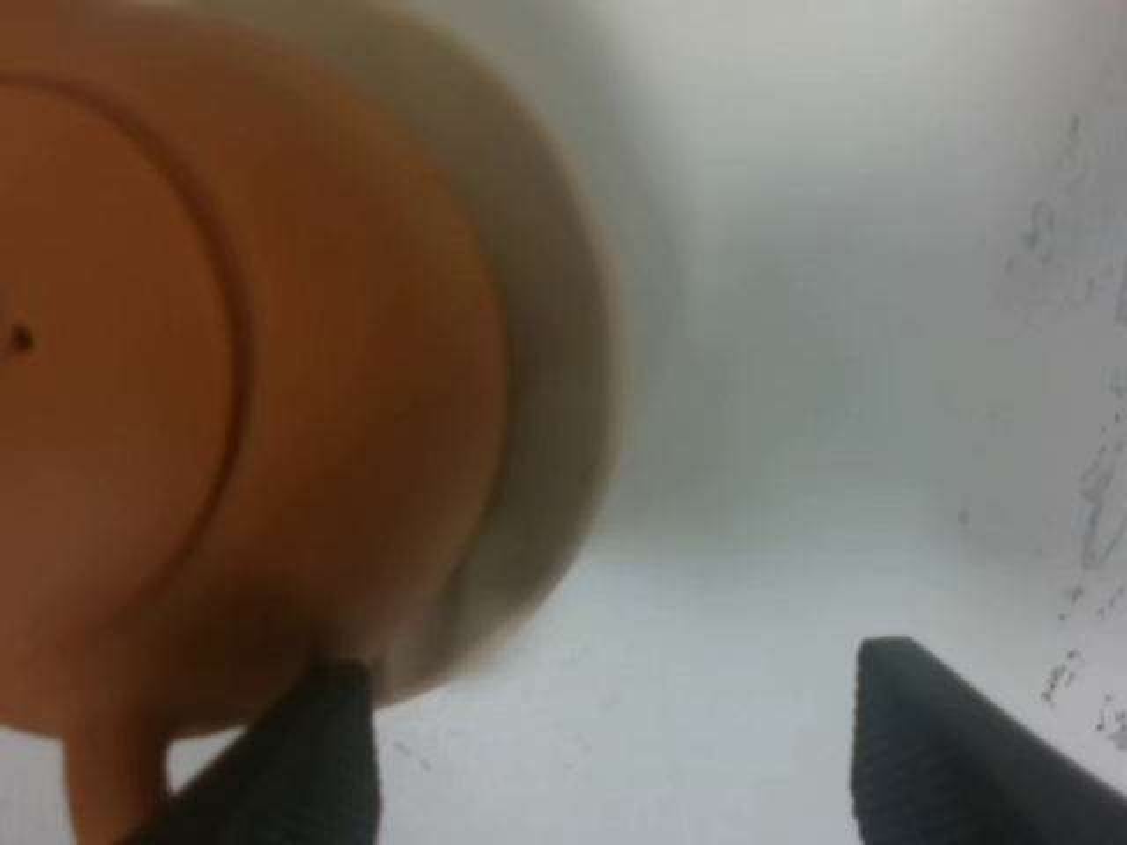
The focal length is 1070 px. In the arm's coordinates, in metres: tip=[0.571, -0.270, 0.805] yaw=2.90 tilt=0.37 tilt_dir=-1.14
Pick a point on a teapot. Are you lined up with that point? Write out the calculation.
Teapot: pixel (212, 404)
Where the gripper would land: (643, 586)
Error right in the picture ≈ -0.032 m
Error up in the picture ≈ 0.033 m
Picture right, in the arm's axes = (cos(yaw), sin(yaw)) = (cos(2.90), sin(2.90)) = (-0.971, 0.239)
Picture up, in the arm's axes = (-sin(yaw), cos(yaw)) = (-0.239, -0.971)
Move = error right × picture right + error up × picture up = -0.032 × (-0.971, 0.239) + 0.033 × (-0.239, -0.971) = (0.023, -0.040) m
Target = tip + move = (0.571, -0.270) + (0.023, -0.040) = (0.594, -0.310) m
Distance to move = √(0.023² + (-0.040)²) = 0.046 m
Lined up (within 0.02 m)? 0.046 ≥ 0.02, so no
